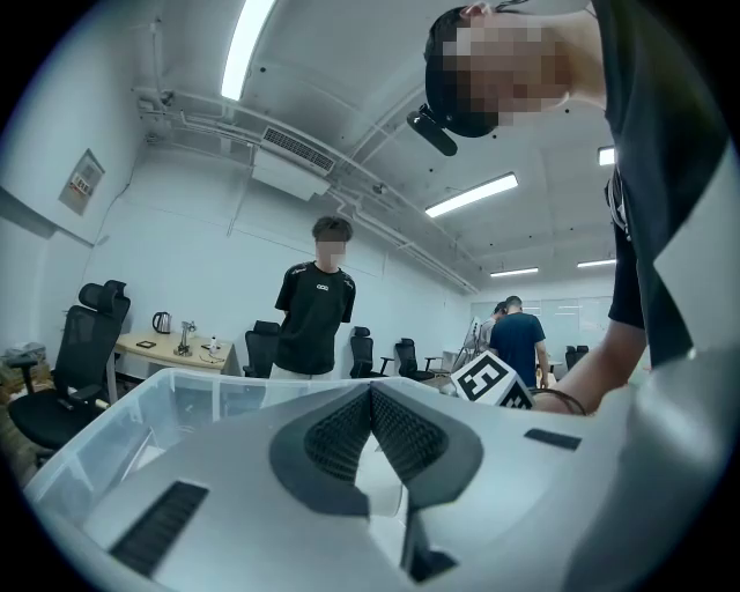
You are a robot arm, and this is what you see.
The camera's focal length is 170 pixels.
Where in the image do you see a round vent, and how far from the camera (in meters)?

Round vent not found

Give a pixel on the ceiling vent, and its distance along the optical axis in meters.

x=294, y=149, 1.6 m

